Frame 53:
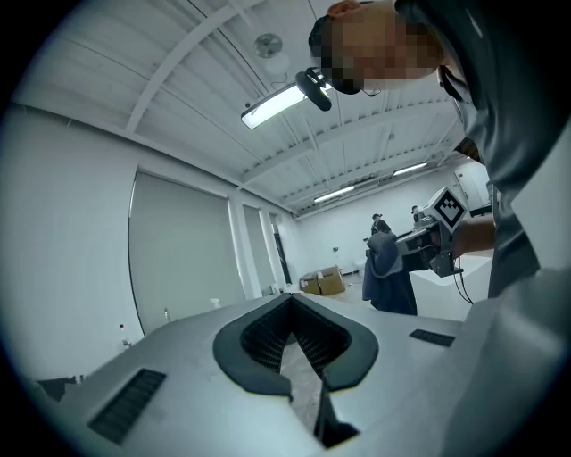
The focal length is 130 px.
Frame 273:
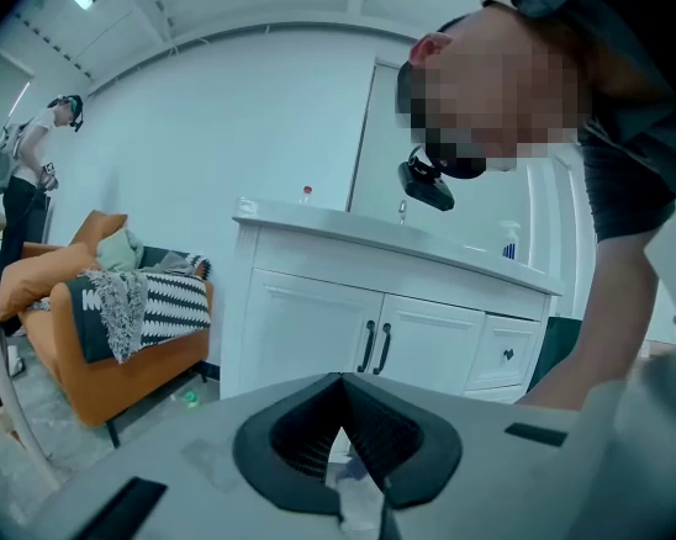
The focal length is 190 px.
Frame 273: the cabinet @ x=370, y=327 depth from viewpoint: 39 centimetres
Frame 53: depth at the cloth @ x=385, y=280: 20 centimetres
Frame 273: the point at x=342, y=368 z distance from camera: 38 centimetres
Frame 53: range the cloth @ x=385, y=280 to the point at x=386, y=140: 337 centimetres
